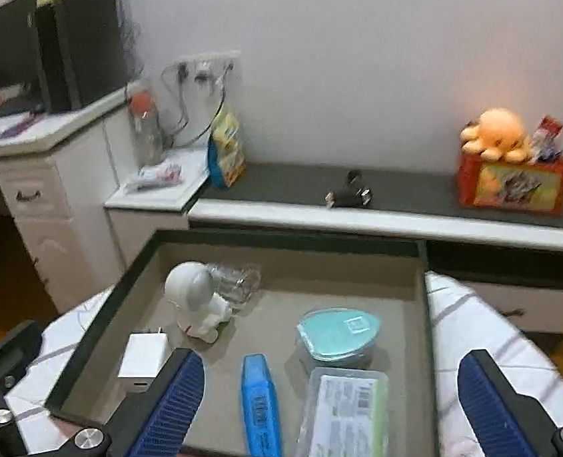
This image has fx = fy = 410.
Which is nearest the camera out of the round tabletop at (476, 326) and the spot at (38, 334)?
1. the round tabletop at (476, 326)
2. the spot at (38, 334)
2.

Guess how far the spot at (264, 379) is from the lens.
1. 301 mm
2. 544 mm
1.

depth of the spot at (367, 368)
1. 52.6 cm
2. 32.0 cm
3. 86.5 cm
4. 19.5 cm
2.

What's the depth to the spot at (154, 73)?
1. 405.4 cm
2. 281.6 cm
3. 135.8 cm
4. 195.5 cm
3.

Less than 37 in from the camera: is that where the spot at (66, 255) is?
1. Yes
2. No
2.

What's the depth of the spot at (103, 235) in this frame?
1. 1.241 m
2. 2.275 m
1.

